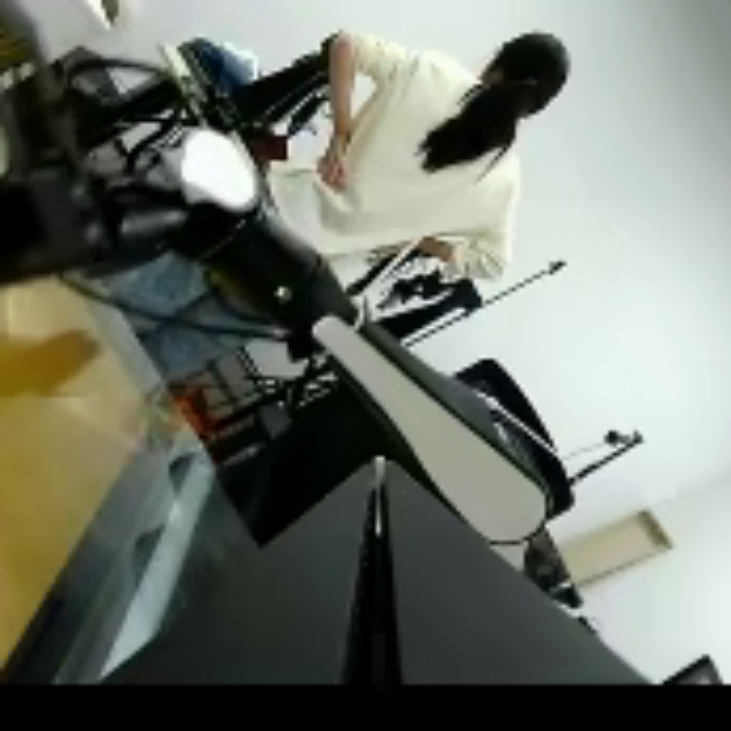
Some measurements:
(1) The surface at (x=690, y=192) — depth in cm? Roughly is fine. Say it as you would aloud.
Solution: Four hundred seventy-three centimetres
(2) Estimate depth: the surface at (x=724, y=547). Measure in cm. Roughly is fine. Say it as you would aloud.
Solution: Four hundred seventy-seven centimetres
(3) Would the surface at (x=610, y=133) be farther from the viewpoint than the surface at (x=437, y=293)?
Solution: Yep
